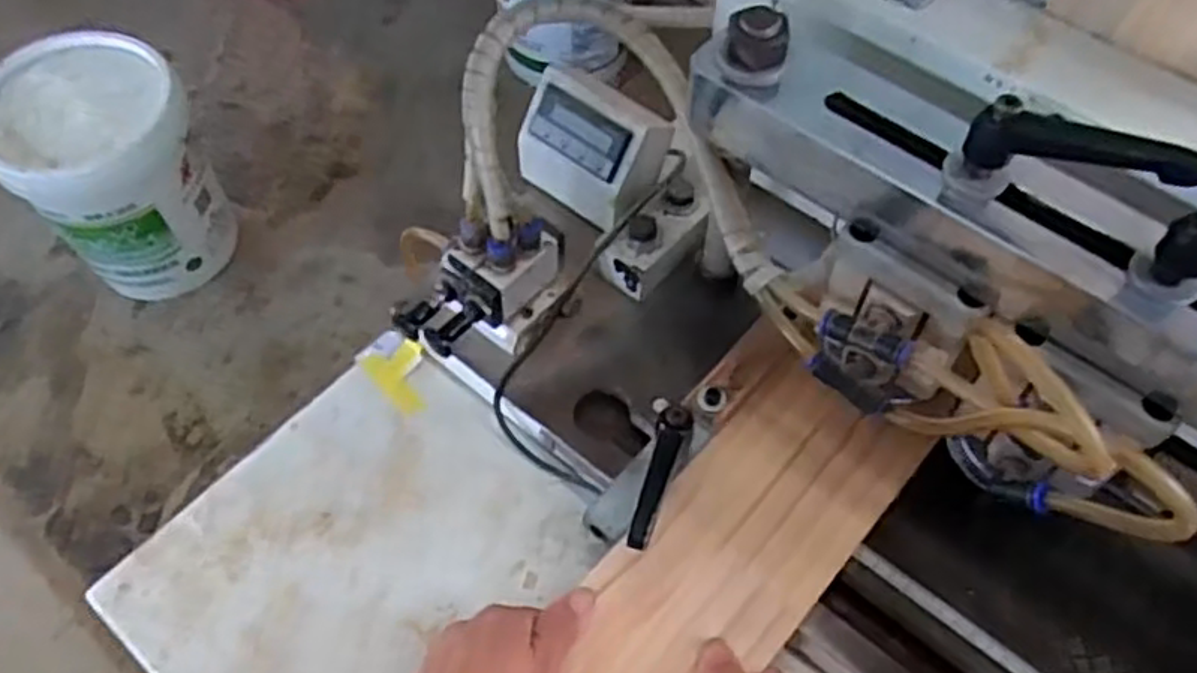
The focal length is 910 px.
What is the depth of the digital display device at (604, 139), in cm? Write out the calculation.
Edge pixels: (529, 104), (657, 182)
Actual size ≈ 10.1 cm
Apparent size = √((657 - 529)² + (182 - 104)²) = 150 px
Depth = focal length × actual size / apparent size = 910 × 10.1 / 150 = 61.3 cm
